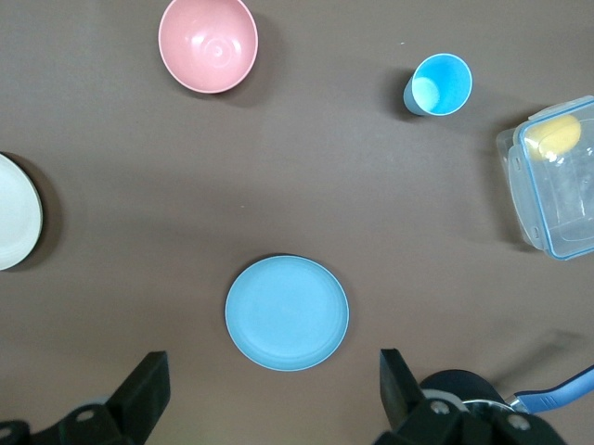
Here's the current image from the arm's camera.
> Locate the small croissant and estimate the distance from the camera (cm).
I can't tell, because I don't see any small croissant.
> Can you see the blue plate? (yes/no)
Yes.
